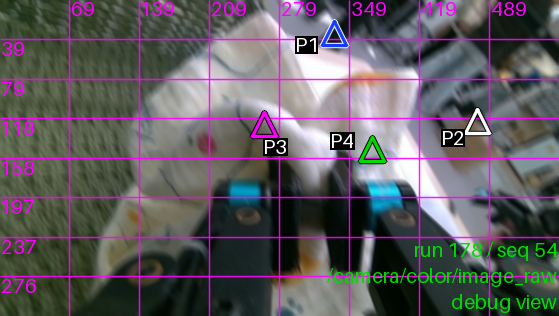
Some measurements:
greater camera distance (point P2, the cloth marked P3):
point P2
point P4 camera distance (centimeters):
11.3
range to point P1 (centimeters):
151.8
